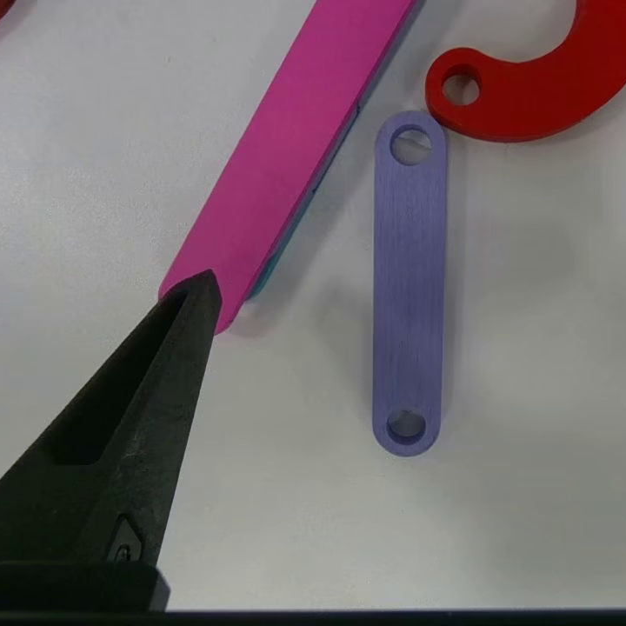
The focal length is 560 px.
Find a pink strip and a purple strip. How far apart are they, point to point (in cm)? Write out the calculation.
Pink strip: pixel (296, 148), depth ≈ 13.7 cm
Purple strip: pixel (407, 287), depth ≈ 14.6 cm
Gap across the image ≈ 4.3 cm
Depth gap = 14.6 − 13.7 = 0.9 cm
Straight-line distance = √(gap across the image² + depth gap²) = √(4.3² + 0.9²) = 4.4 cm
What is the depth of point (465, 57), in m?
0.135
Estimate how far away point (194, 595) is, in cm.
16.1
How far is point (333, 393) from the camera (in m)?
0.153
